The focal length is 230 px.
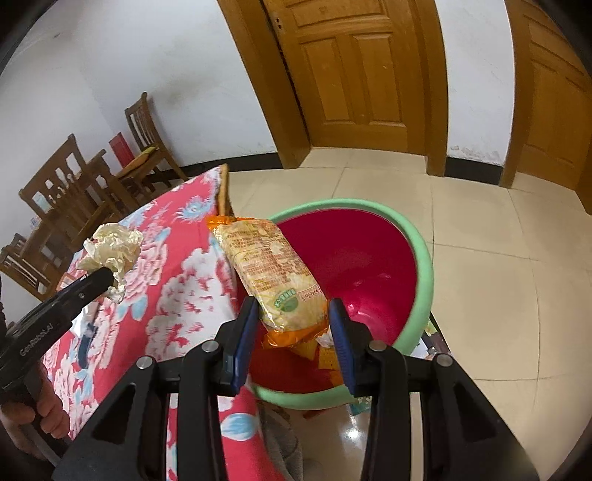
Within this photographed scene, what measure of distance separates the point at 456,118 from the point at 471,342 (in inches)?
36.94

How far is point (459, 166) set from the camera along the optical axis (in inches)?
35.26

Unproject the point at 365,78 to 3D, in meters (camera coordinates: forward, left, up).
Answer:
(0.961, -0.392, 0.918)

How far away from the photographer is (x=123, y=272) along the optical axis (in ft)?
0.496

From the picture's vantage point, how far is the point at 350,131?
1279 millimetres

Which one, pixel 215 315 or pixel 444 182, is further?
pixel 444 182

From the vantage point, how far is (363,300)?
1.352 feet

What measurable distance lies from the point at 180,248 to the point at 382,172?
114.3 cm

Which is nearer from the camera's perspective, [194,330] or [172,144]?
[194,330]

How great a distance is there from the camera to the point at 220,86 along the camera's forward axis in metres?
1.073

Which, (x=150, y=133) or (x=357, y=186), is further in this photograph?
(x=150, y=133)

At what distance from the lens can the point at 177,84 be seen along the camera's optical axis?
3.667 feet

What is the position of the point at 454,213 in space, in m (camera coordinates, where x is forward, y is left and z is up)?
(0.832, -0.718, 0.144)

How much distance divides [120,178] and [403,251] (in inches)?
78.15

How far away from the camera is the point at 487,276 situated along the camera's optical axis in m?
0.613

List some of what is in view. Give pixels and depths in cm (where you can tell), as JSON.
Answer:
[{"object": "tiled floor", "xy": [500, 296]}, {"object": "basin", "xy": [355, 259]}, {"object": "paper ball", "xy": [111, 252], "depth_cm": 14.4}]

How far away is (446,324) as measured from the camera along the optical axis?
1.907ft

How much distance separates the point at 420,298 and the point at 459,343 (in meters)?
0.623
